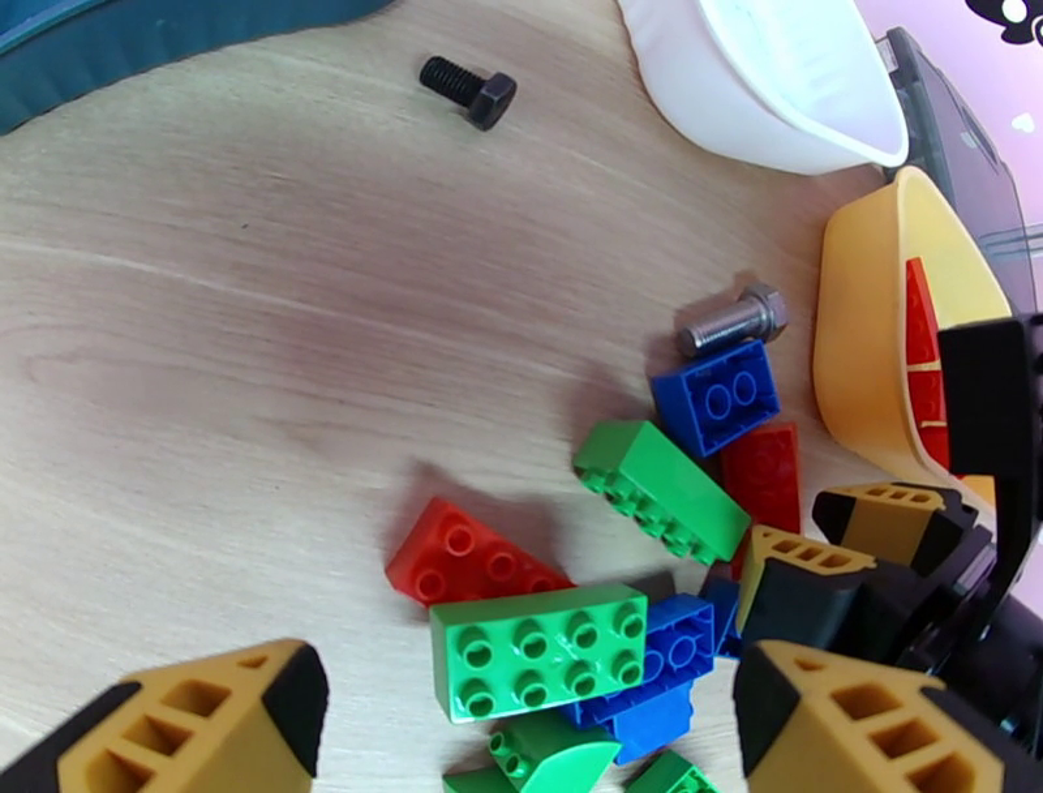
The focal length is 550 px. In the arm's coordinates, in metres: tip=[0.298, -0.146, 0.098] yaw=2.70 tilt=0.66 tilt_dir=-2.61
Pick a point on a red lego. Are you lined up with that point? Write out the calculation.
Red lego: at (450, 560)
Where the gripper would land if lowered vertically: (436, 584)
Error right in the picture: about 0.006 m
Error up in the picture: about 0.007 m
Picture right, in the arm's axes = (cos(yaw), sin(yaw)) = (cos(2.70), sin(2.70)) = (-0.904, 0.427)
Picture up, in the arm's axes = (-sin(yaw), cos(yaw)) = (-0.427, -0.904)
Move = error right * picture right + error up * picture up = 0.006 * (-0.904, 0.427) + 0.007 * (-0.427, -0.904) = (-0.008, -0.004) m
New position = tip + move = (0.298, -0.146) + (-0.008, -0.004) = (0.290, -0.150) m
Length of the move = sqrt((-0.008)^2 + (-0.004)^2) = 0.009 m
Lined up (within 0.02 m)? 0.009 < 0.02, so yes
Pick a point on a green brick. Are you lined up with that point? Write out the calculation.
Green brick: at (627, 461)
Where the gripper would land if lowered vertically: (436, 584)
Error right in the picture: about 0.058 m
Error up in the picture: about 0.035 m
Picture right, in the arm's axes = (cos(yaw), sin(yaw)) = (cos(2.70), sin(2.70)) = (-0.904, 0.427)
Picture up, in the arm's axes = (-sin(yaw), cos(yaw)) = (-0.427, -0.904)
Move = error right * picture right + error up * picture up = 0.058 * (-0.904, 0.427) + 0.035 * (-0.427, -0.904) = (-0.067, -0.007) m
New position = tip + move = (0.298, -0.146) + (-0.067, -0.007) = (0.231, -0.153) m
Length of the move = sqrt((-0.067)^2 + (-0.007)^2) = 0.067 m
Lined up (within 0.02 m)? 0.067 >= 0.02, so no
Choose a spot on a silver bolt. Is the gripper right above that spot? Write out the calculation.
Silver bolt: at (758, 314)
Where the gripper would land if lowered vertically: (436, 584)
Error right in the picture: about 0.134 m
Error up in the picture: about 0.093 m
Picture right, in the arm's axes = (cos(yaw), sin(yaw)) = (cos(2.70), sin(2.70)) = (-0.904, 0.427)
Picture up, in the arm's axes = (-sin(yaw), cos(yaw)) = (-0.427, -0.904)
Move = error right * picture right + error up * picture up = 0.134 * (-0.904, 0.427) + 0.093 * (-0.427, -0.904) = (-0.161, -0.027) m
New position = tip + move = (0.298, -0.146) + (-0.161, -0.027) = (0.137, -0.173) m
Length of the move = sqrt((-0.161)^2 + (-0.027)^2) = 0.163 m
Lined up (within 0.02 m)? 0.163 >= 0.02, so no
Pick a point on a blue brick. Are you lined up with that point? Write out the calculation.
Blue brick: at (715, 401)
Where the gripper would land if lowered vertically: (436, 584)
Error right in the picture: about 0.110 m
Error up in the picture: about 0.057 m
Picture right, in the arm's axes = (cos(yaw), sin(yaw)) = (cos(2.70), sin(2.70)) = (-0.904, 0.427)
Picture up, in the arm's axes = (-sin(yaw), cos(yaw)) = (-0.427, -0.904)
Move = error right * picture right + error up * picture up = 0.110 * (-0.904, 0.427) + 0.057 * (-0.427, -0.904) = (-0.124, -0.005) m
New position = tip + move = (0.298, -0.146) + (-0.124, -0.005) = (0.174, -0.151) m
Length of the move = sqrt((-0.124)^2 + (-0.005)^2) = 0.124 m
Lined up (within 0.02 m)? 0.124 >= 0.02, so no
